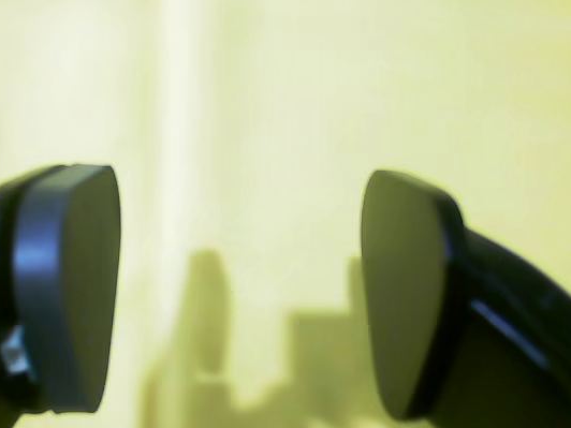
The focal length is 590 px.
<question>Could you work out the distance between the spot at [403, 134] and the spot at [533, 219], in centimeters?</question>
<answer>6.7 cm</answer>
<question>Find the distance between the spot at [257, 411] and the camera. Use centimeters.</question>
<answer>22.3 cm</answer>
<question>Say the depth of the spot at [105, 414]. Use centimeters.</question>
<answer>21.1 cm</answer>
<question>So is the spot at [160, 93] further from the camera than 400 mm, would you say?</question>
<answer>nope</answer>
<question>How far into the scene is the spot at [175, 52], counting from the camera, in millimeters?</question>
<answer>232 mm</answer>
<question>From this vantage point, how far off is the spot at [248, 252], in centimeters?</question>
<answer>23.0 cm</answer>
